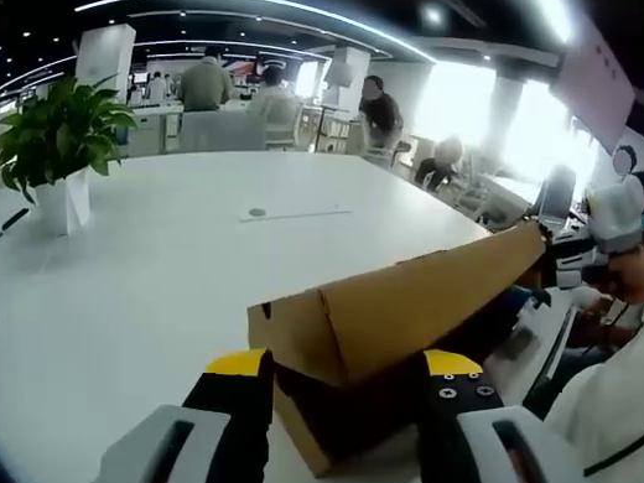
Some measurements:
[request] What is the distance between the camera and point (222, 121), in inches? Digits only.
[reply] 45
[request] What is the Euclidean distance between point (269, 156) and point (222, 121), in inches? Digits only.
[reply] 15
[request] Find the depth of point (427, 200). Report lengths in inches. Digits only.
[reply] 36
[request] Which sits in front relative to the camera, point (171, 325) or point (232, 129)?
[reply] point (171, 325)
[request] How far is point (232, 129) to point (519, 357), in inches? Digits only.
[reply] 55
